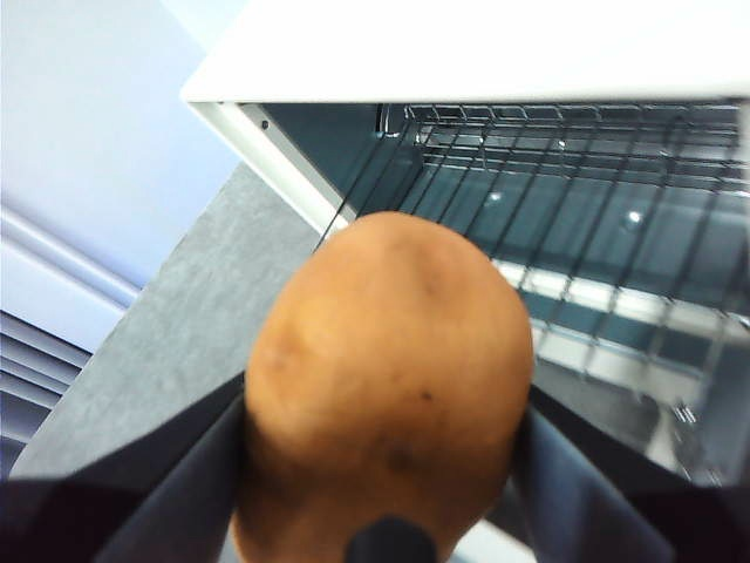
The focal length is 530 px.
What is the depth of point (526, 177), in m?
0.333
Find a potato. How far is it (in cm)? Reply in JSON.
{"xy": [391, 374], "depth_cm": 8.8}
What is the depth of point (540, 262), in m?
0.299
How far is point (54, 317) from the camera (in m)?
1.115
